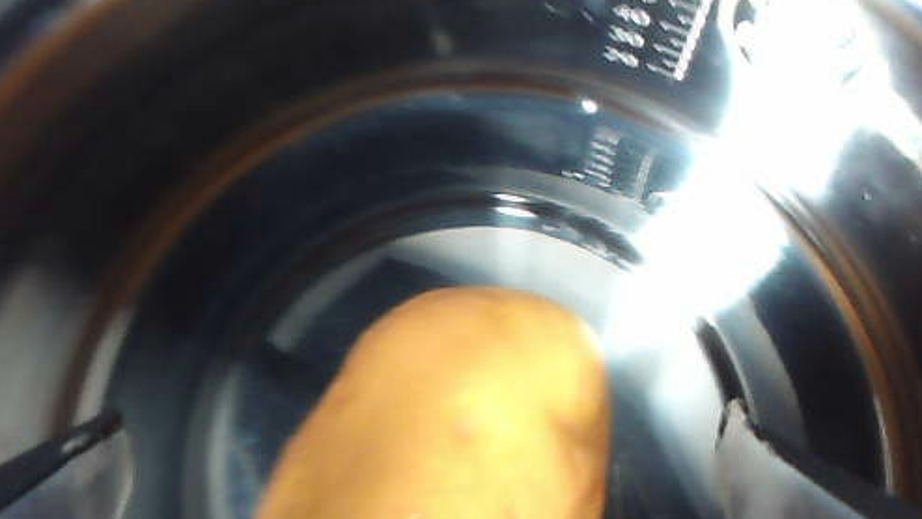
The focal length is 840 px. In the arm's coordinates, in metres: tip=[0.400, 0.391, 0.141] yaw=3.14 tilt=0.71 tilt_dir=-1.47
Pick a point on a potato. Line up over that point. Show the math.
Potato: at (439, 499)
Going straight down, the gripper lands at: (429, 441)
Gap right in the image ≈ 0.002 m
Gap up in the image ≈ -0.009 m
Image right, in the arm's axes = (cos(yaw), sin(yaw)) = (cos(3.14), sin(3.14)) = (-1.000, 0.002)
Image up, in the arm's axes = (-sin(yaw), cos(yaw)) = (-0.002, -1.000)
Move = gap right × image right + gap up × image up = 0.002 × (-1.000, 0.002) + (-0.009) × (-0.002, -1.000) = (-0.002, 0.009) m
Target = tip + move = (0.400, 0.391) + (-0.002, 0.009) = (0.398, 0.400) m
Distance to move = √((-0.002)² + 0.009²) = 0.009 m
Lined up before the move (within 0.02 m)? 0.009 < 0.02, so yes
